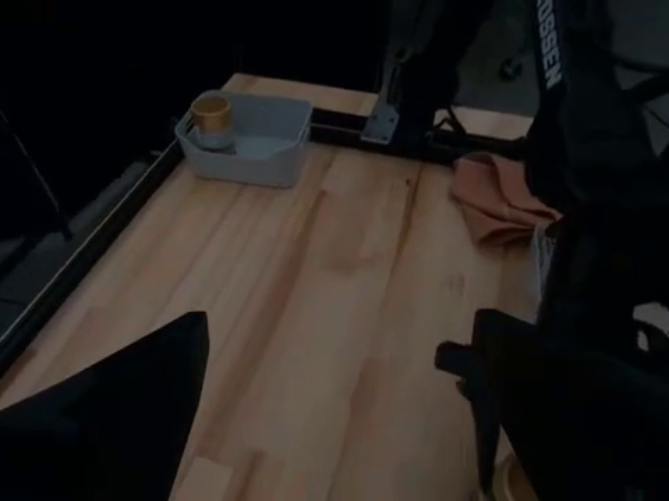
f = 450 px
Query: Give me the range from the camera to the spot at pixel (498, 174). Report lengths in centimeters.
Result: ~68.6cm
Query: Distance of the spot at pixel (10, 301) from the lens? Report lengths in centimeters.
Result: ~153.8cm
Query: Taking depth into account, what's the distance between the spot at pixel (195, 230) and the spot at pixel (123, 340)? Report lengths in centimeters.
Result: ~19.2cm
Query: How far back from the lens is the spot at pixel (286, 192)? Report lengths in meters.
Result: ~0.707m
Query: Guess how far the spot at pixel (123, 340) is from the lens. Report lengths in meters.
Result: ~0.526m
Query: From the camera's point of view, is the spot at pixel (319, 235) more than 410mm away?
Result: yes
